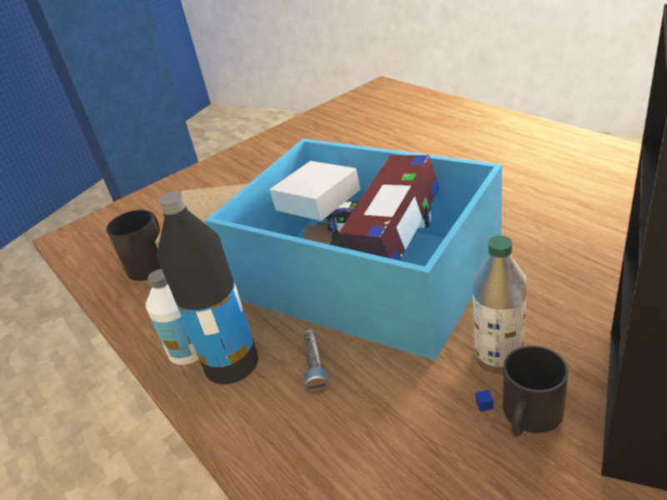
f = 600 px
The estimated distance from the mug seen at x=137, y=243 to the bolt seen at x=315, y=374 is 19 inches.
From the lens, the cube seen at x=484, y=400 is about 31 inches away.
The mug seen at x=137, y=243 sits deeper in the scene than the bolt seen at x=315, y=374, by 11 inches.
Weighing the box seen at x=315, y=190 against the surface at x=218, y=344 for camera distance, the nearer is the surface at x=218, y=344.
The surface at x=284, y=312 sits 40 inches from the camera.
